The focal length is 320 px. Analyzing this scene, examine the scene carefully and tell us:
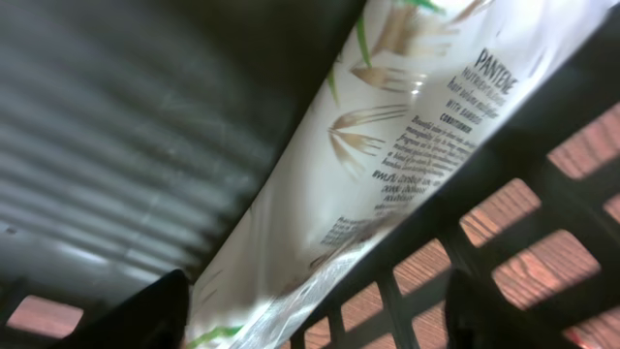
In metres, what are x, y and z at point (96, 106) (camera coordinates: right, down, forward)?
(-0.077, -0.025, 0.112)

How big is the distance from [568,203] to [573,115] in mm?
28

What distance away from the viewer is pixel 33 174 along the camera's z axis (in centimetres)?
12.9

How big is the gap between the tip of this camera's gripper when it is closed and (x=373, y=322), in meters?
0.044

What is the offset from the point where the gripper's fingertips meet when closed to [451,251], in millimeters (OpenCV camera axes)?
(50, -7, 15)

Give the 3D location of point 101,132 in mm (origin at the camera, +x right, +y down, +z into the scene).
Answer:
(-80, -16, 118)

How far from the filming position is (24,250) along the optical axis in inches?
5.93

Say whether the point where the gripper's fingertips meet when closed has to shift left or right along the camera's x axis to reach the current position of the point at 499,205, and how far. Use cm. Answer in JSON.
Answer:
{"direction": "right", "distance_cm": 6.3}

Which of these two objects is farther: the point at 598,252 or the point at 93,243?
the point at 93,243

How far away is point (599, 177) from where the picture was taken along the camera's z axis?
8.6 cm

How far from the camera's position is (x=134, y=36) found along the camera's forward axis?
99 mm

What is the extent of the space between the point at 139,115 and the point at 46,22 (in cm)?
3.6

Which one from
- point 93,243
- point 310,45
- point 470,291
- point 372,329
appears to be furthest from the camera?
point 93,243

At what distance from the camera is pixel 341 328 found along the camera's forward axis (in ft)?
0.440

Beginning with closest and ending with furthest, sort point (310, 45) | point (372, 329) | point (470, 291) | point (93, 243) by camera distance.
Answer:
point (470, 291), point (310, 45), point (372, 329), point (93, 243)

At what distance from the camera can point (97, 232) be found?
0.148 meters

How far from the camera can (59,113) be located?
0.372 ft

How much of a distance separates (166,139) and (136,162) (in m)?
0.018

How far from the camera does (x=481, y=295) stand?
0.247 feet

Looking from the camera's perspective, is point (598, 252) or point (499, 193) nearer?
point (598, 252)

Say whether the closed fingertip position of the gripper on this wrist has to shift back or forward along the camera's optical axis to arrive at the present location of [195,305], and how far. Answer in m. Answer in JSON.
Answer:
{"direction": "forward", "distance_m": 0.028}

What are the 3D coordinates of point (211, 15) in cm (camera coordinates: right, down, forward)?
(-3.1, -4.9, 9.6)

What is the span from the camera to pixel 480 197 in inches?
4.32

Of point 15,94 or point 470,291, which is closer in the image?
point 470,291

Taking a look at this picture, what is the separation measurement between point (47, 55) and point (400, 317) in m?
0.150

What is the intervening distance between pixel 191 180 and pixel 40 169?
6.1 cm

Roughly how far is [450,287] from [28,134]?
15.5cm
